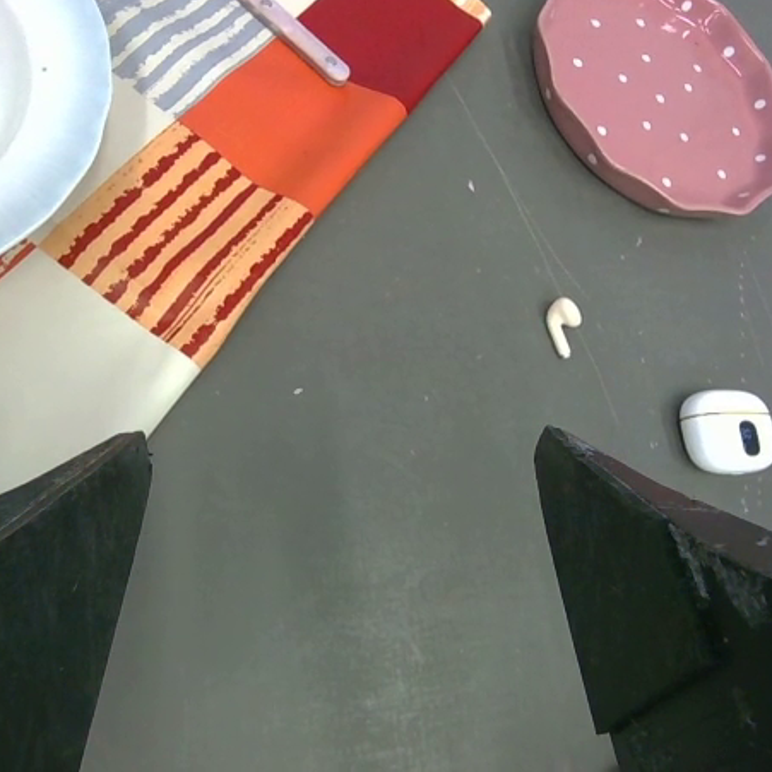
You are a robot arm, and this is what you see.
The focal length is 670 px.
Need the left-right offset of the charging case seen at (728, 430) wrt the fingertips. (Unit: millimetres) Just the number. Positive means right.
+203

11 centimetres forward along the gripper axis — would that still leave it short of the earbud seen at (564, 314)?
Yep

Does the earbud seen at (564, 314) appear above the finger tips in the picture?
Yep

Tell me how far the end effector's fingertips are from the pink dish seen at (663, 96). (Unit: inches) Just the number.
15.9

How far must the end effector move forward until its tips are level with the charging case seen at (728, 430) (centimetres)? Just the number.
11.6

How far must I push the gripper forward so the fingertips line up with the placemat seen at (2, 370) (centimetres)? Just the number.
8.3

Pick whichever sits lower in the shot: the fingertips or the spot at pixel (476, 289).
The fingertips

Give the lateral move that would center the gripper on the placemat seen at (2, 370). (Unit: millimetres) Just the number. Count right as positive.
-133

